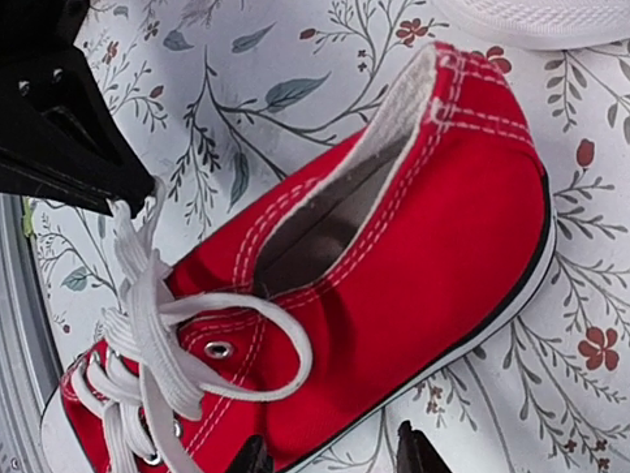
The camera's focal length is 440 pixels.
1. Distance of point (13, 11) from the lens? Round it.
~12 centimeters
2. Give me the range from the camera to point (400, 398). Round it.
~14 centimeters
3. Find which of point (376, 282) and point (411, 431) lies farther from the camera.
point (376, 282)
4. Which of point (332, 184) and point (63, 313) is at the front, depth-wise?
point (332, 184)
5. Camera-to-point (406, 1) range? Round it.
~16 centimeters
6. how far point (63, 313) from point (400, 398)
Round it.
~22 centimeters
